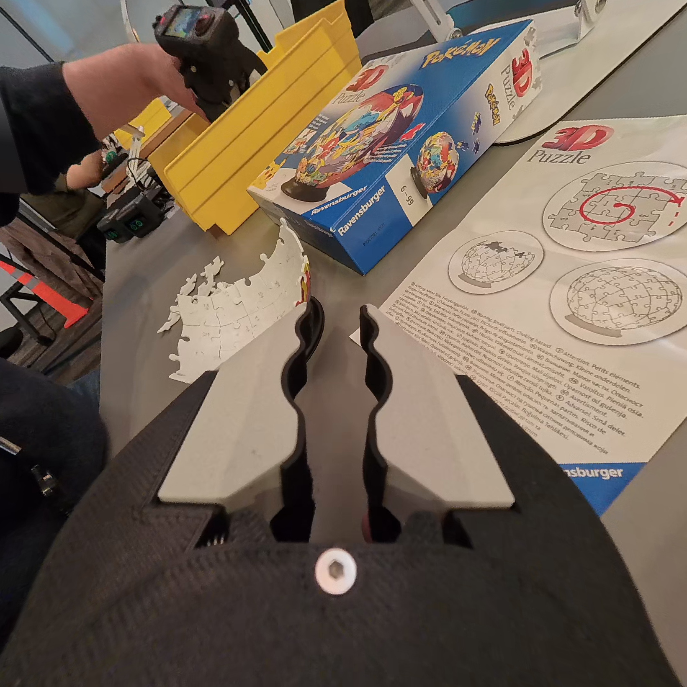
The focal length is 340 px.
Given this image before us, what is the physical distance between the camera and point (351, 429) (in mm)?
186

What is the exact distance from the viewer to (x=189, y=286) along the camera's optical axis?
407mm

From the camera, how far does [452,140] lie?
9.19 inches

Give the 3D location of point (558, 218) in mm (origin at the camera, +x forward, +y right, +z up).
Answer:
(194, 121, 71)

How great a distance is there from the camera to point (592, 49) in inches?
10.21

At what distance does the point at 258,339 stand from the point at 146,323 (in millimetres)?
386

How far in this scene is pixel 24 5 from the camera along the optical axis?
303.3 centimetres

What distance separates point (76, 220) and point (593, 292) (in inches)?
90.72

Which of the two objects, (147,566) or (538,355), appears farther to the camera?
(538,355)

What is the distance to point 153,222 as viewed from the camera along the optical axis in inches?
27.75

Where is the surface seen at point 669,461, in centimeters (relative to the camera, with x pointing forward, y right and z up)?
(11.7, 10.9, -4.0)

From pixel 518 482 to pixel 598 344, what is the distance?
0.113 metres

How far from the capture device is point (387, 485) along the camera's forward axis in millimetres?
71

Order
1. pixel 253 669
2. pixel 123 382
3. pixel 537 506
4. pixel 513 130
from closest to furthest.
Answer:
1. pixel 253 669
2. pixel 537 506
3. pixel 513 130
4. pixel 123 382

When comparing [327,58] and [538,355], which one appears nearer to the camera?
[538,355]

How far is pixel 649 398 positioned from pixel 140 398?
369 millimetres

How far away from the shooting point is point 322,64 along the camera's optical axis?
0.399 m

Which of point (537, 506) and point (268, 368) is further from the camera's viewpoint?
point (268, 368)

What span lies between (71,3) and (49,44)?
0.443 metres

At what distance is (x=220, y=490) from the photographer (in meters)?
0.064

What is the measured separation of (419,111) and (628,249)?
16.3 centimetres

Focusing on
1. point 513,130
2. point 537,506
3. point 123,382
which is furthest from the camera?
point 123,382

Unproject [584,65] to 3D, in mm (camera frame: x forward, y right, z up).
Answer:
(253, 177, 206)
